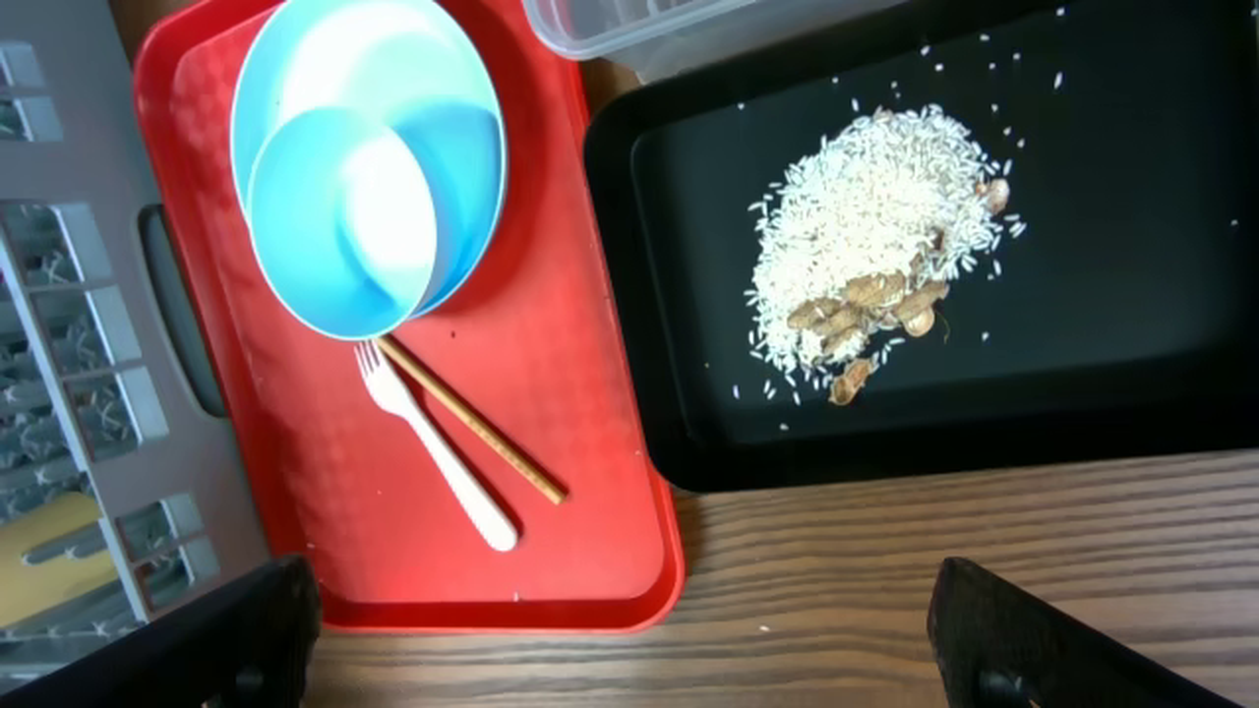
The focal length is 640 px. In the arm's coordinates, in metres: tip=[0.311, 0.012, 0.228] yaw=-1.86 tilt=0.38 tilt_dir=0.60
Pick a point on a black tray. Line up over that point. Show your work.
Black tray: at (1108, 374)
Where the gripper would land: (768, 338)
Gap right in the picture ≈ 0.144 m
Gap up in the picture ≈ -0.007 m
Picture right, in the arm's axes = (cos(yaw), sin(yaw)) = (cos(-1.86), sin(-1.86)) = (-0.285, -0.958)
Picture up, in the arm's axes = (-sin(yaw), cos(yaw)) = (0.958, -0.285)
Move = gap right × picture right + gap up × picture up = 0.144 × (-0.285, -0.958) + (-0.007) × (0.958, -0.285) = (-0.048, -0.136) m
New position = tip + move = (0.311, 0.012) + (-0.048, -0.136) = (0.263, -0.124) m
Length of the move = √((-0.048)² + (-0.136)²) = 0.144 m
Lined up to begin with (within 0.02 m)? 0.144 ≥ 0.02, so no
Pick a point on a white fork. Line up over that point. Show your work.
White fork: at (386, 386)
Where the gripper would land: (768, 338)
Gap right in the picture ≈ -0.229 m
Gap up in the picture ≈ -0.044 m
Picture right, in the arm's axes = (cos(yaw), sin(yaw)) = (cos(-1.86), sin(-1.86)) = (-0.285, -0.958)
Picture up, in the arm's axes = (-sin(yaw), cos(yaw)) = (0.958, -0.285)
Move = gap right × picture right + gap up × picture up = -0.229 × (-0.285, -0.958) + (-0.044) × (0.958, -0.285) = (0.023, 0.232) m
New position = tip + move = (0.311, 0.012) + (0.023, 0.232) = (0.334, 0.244) m
Length of the move = √(0.023² + 0.232²) = 0.233 m
Lined up to begin with (within 0.02 m)? 0.233 ≥ 0.02, so no
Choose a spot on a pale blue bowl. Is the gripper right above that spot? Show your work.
Pale blue bowl: at (343, 219)
Where the gripper would land: (768, 338)
Gap right in the picture ≈ -0.252 m
Gap up in the picture ≈ 0.058 m
Picture right, in the arm's axes = (cos(yaw), sin(yaw)) = (cos(-1.86), sin(-1.86)) = (-0.285, -0.958)
Picture up, in the arm's axes = (-sin(yaw), cos(yaw)) = (0.958, -0.285)
Move = gap right × picture right + gap up × picture up = -0.252 × (-0.285, -0.958) + 0.058 × (0.958, -0.285) = (0.127, 0.225) m
New position = tip + move = (0.311, 0.012) + (0.127, 0.225) = (0.438, 0.237) m
Length of the move = √(0.127² + 0.225²) = 0.258 m
Lined up (within 0.02 m)? 0.258 ≥ 0.02, so no
